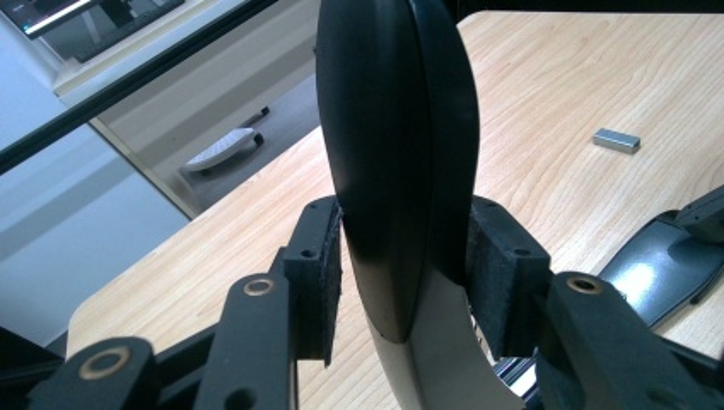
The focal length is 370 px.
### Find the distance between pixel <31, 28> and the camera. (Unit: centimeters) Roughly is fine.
132 centimeters from the camera.

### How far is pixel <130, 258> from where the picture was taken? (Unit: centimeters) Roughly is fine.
That's 138 centimeters.

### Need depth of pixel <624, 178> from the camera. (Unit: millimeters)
That's 313 millimeters.

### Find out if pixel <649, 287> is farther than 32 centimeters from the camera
No.

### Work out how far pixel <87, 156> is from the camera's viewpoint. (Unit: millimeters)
Estimated at 1185 millimeters.

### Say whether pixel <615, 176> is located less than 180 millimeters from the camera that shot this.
No.

